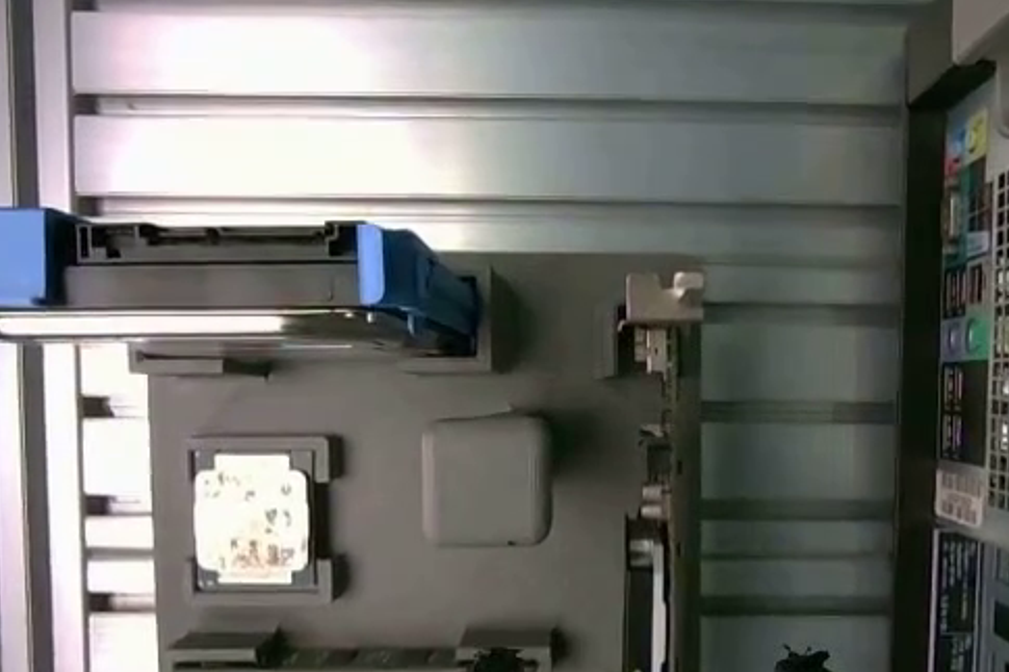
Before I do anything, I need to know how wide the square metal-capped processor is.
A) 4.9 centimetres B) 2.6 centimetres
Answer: A
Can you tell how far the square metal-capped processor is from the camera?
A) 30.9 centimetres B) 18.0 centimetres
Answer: A
